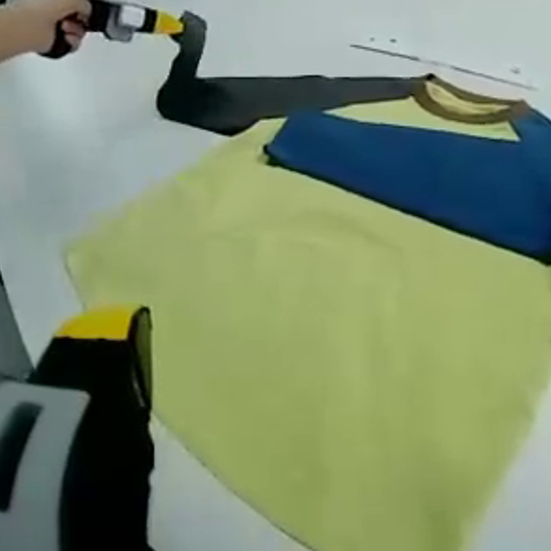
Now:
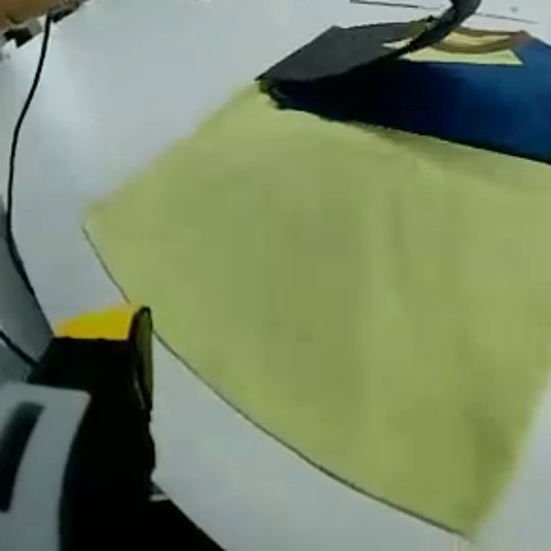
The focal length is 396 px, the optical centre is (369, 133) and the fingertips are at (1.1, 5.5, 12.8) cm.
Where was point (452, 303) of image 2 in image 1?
[419, 394]
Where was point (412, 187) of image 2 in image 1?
[391, 266]
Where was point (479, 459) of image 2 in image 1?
[433, 537]
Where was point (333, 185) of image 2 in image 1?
[313, 254]
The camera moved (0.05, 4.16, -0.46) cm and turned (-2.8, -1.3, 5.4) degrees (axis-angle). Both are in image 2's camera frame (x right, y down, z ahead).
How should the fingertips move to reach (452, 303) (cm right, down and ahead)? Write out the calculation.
Same point in image 1: (419, 394)
Lens distortion: too large to triangulate
Depth by eye ~ 19.5 cm
Right of the camera ~ 4.4 cm
Down from the camera ~ 9.1 cm
From the fingertips = (right, down, depth) - fingertips = (4.4, 9.1, 19.5) - (1.1, 5.5, 12.8) = (3.3, 3.6, 6.7) cm
Between the fingers? no
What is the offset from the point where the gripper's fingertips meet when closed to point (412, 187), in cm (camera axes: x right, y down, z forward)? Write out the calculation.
Same point in image 1: (391, 266)
Lens distortion: too large to triangulate
Depth by eye ~ 26.8 cm
Right of the camera = (x - centre x) * depth / focal length = (412 - 369) * 26.8 / 396 = 2.9 cm
Down from the camera = (y - centre y) * depth / focal length = (187 - 133) * 26.8 / 396 = 3.7 cm
From the fingertips = (right, down, depth) - fingertips = (2.9, 3.7, 26.8) - (1.1, 5.5, 12.8) = (1.8, -1.8, 14.0) cm
Between the fingers? no
